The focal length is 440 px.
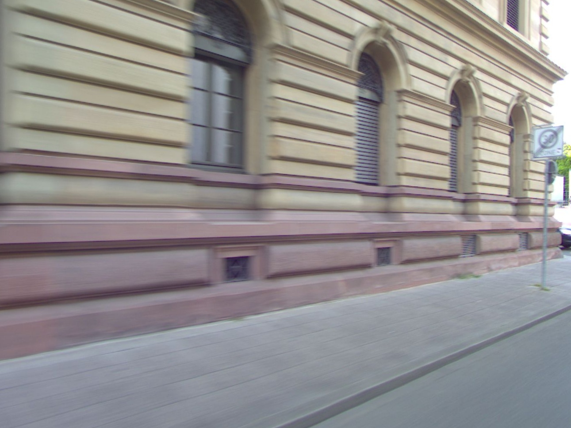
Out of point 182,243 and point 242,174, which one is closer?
point 182,243

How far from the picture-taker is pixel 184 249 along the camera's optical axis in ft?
17.0

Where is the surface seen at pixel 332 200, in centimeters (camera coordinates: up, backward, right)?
(22, -708, 76)

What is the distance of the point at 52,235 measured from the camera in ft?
13.8

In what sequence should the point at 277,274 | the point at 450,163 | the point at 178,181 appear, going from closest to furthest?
the point at 178,181 < the point at 277,274 < the point at 450,163

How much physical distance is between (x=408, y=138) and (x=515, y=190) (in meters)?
6.42

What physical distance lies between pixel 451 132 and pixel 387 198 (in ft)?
11.0

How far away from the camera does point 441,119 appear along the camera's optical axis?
9404mm

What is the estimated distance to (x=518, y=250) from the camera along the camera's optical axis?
1196cm

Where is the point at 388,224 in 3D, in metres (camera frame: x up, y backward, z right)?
(-0.19, -7.82, 1.83)

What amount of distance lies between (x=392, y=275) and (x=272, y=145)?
3.28 metres

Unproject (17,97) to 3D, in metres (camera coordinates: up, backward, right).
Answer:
(1.08, -4.16, -2.57)

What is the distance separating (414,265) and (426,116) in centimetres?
297

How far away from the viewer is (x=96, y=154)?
4711 mm

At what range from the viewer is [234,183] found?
6291 mm

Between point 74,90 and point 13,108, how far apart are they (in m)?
0.60

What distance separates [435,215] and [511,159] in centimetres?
429

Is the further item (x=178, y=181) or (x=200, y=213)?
(x=200, y=213)

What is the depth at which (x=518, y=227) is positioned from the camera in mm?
11928

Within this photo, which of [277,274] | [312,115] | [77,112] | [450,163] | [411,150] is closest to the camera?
[77,112]

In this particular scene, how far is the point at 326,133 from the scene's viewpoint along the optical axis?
23.2 feet

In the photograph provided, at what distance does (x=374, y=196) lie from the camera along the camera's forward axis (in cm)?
845

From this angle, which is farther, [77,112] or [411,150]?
[411,150]
